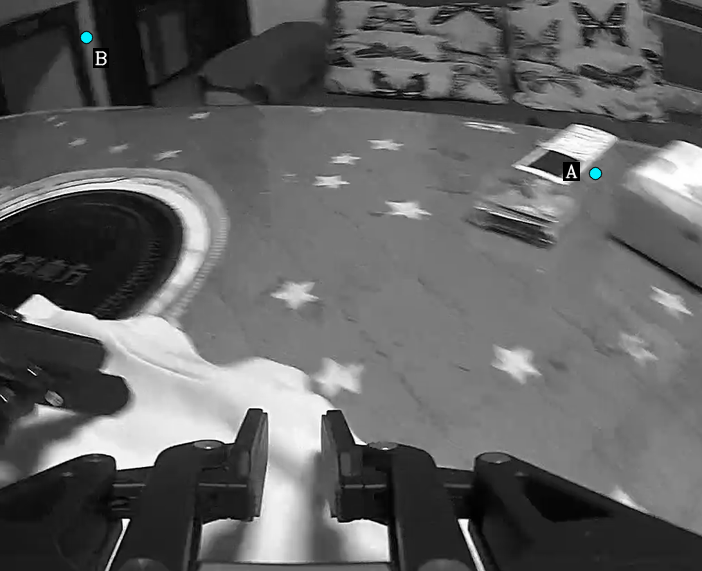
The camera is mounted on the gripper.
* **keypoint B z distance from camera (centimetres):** 216
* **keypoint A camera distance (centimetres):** 42
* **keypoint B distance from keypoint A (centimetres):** 261
